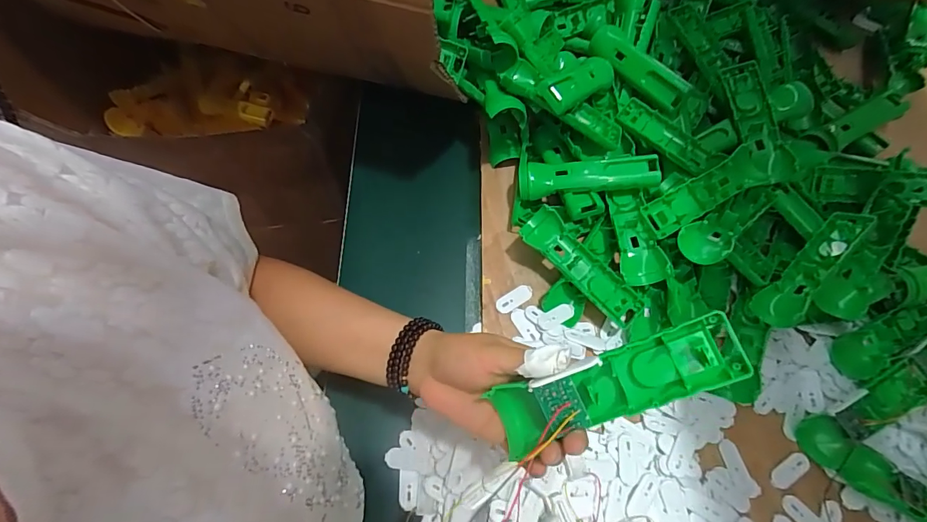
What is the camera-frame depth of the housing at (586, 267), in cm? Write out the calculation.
Opposite edges: (530, 217), (630, 317)
True span parallel to the image plane ~ 16.8 cm
Span in the image = sqrt((630 - 530)**2 + (317 - 217)**2) = 141 px
Focal length ~ 440 px
Distance from the camera = focal length * true span / span in the image = 440 * 16.8 / 141 = 52.4 cm
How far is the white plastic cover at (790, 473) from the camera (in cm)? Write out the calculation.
Opposite edges: (772, 485), (806, 456)
True span parallel to the image plane ~ 4.8 cm
Span in the image = sqrt((806 - 772)**2 + (485 - 456)**2) = 45 px
Distance from the camera = focal length * true span / span in the image = 440 * 4.8 / 45 = 46.9 cm
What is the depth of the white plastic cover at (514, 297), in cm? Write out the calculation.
Opposite edges: (497, 310), (531, 288)
True span parallel to the image plane ~ 5.0 cm
Span in the image = sqrt((531 - 497)**2 + (310 - 288)**2) = 40 px
Distance from the camera = focal length * true span / span in the image = 440 * 5.0 / 40 = 55.0 cm
